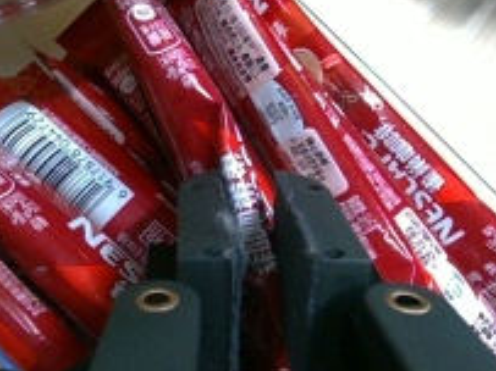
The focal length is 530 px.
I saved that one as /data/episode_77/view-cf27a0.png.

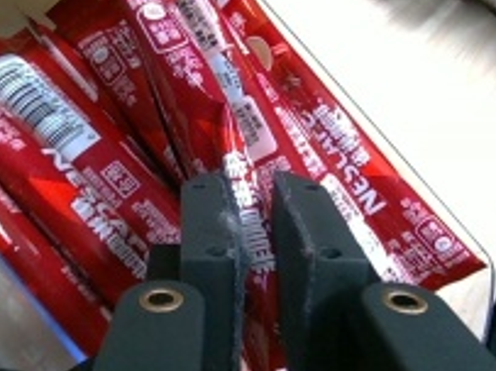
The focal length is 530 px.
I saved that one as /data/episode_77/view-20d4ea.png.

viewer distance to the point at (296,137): 15 cm.
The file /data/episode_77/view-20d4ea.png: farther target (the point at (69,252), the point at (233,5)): The point at (233,5).
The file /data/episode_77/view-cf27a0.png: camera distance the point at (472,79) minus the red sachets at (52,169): 20 cm.
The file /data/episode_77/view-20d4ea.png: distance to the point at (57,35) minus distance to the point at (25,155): 4 cm.
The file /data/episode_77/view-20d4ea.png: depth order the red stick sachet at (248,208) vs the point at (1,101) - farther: The point at (1,101).
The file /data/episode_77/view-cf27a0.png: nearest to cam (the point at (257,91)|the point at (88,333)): The point at (88,333).
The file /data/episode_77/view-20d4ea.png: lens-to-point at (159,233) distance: 11 cm.
